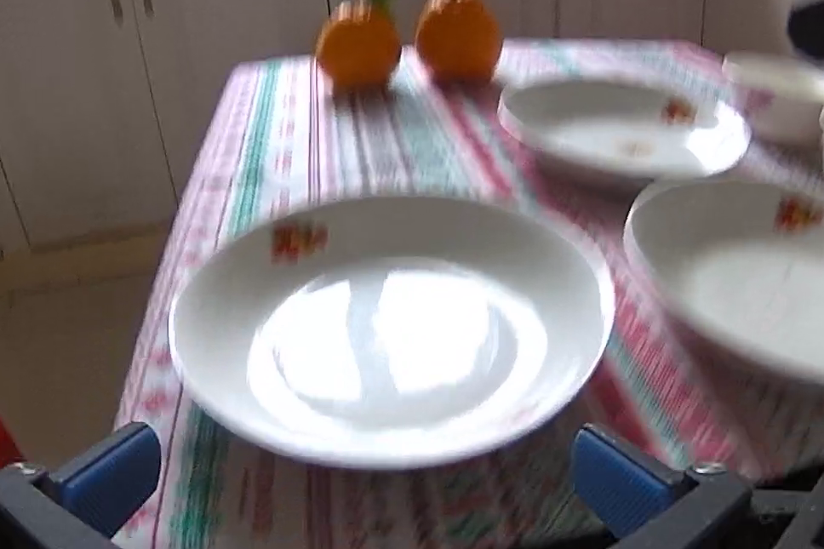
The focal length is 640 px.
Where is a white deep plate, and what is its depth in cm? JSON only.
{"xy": [381, 331], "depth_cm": 28.7}
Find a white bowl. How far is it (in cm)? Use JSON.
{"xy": [779, 93], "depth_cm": 40.1}
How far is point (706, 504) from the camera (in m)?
0.08
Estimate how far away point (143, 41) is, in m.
1.13
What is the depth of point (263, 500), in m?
0.21
